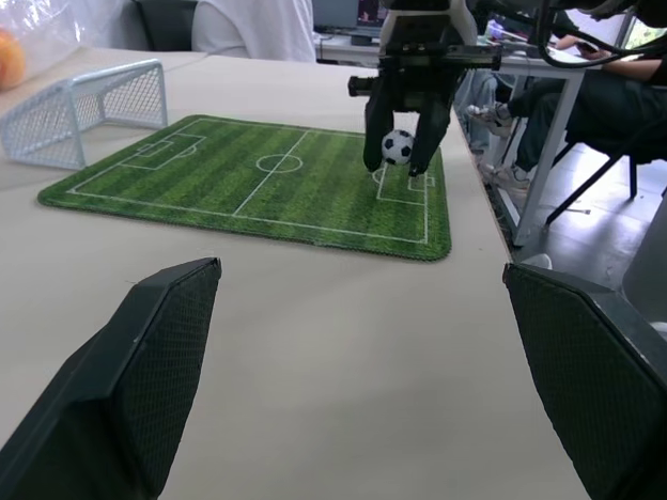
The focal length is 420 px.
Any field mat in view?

yes

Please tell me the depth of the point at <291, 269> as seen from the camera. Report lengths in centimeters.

19.8

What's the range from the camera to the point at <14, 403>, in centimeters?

12.8

